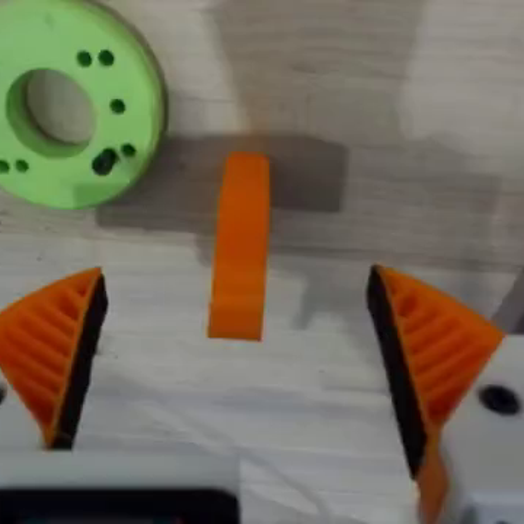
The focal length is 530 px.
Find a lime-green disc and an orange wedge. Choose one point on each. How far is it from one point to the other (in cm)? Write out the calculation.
Lime-green disc: at (54, 101), depth ≈ 23.9 cm
Orange wedge: at (240, 243), depth ≈ 19.5 cm
Offset in the image plane ≈ 10.5 cm
Depth offset = 23.9 - 19.5 = 4.4 cm
Total distance = sqrt(offset in the image plane^2 + depth offset^2) = sqrt(10.5^2 + 4.4^2) = 11.4 cm
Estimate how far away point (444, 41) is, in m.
0.219
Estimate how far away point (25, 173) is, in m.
0.237
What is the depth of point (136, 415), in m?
0.336
